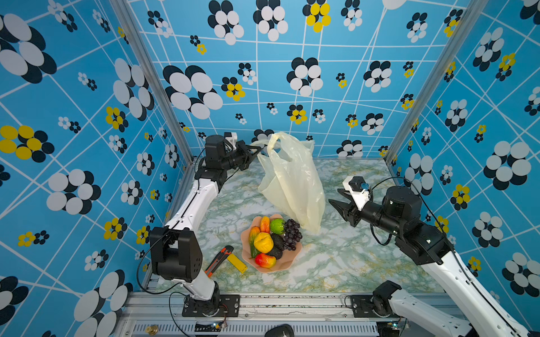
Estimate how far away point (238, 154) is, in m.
0.72
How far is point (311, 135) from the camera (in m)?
1.15
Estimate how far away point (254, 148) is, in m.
0.78
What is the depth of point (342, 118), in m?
1.07
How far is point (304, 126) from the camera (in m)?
1.11
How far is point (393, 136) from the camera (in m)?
1.14
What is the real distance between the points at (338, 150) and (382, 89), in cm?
39.5
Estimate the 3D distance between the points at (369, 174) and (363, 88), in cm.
45.5
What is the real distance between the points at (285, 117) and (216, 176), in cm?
59.4
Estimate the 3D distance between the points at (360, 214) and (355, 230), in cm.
42.6
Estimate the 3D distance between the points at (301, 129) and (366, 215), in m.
0.69
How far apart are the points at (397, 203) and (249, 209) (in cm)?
69.7
